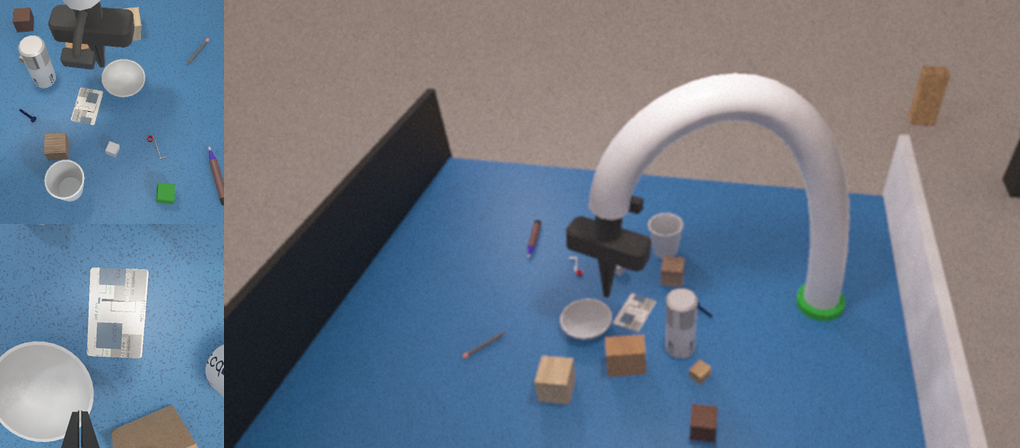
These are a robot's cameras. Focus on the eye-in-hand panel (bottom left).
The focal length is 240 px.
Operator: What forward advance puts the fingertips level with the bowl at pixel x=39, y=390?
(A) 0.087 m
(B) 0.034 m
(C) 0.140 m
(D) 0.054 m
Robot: A
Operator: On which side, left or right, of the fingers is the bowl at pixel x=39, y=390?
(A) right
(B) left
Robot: B
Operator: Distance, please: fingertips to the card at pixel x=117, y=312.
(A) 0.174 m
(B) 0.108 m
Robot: B
